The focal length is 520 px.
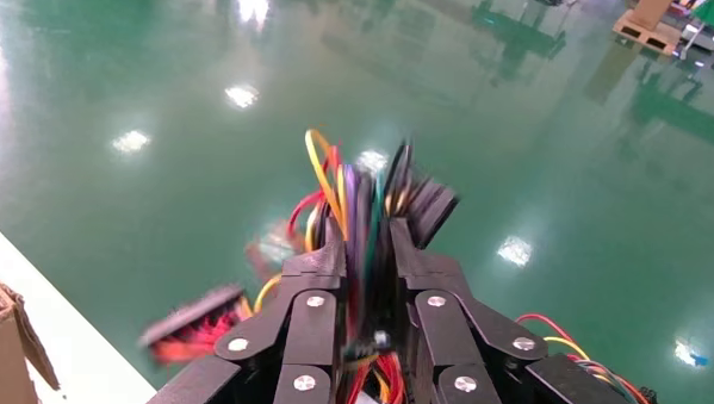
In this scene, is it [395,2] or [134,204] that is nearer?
[134,204]

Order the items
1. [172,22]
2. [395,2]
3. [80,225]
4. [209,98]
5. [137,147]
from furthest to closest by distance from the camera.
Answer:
1. [395,2]
2. [172,22]
3. [209,98]
4. [137,147]
5. [80,225]

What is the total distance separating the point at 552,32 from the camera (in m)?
4.259

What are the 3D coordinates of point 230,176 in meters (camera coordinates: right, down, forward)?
(-0.469, -0.092, 1.911)

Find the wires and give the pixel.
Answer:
[360, 193]

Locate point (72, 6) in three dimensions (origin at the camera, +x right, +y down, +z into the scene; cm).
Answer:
(-143.6, -98.4, 258.3)

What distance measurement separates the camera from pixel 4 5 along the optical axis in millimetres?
2407

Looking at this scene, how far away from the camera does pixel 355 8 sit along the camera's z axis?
3.609 m

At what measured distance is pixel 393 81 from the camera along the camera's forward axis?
113.28 inches

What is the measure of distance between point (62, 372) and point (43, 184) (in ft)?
4.193

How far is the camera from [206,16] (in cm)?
291.9

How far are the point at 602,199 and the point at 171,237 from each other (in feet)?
6.371

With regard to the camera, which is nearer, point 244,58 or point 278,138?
point 278,138

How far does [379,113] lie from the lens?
2.576 meters

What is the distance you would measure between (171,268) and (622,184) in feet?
7.241

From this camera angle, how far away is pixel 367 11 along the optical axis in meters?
3.644

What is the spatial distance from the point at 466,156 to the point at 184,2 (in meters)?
1.843

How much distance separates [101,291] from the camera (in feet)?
4.537
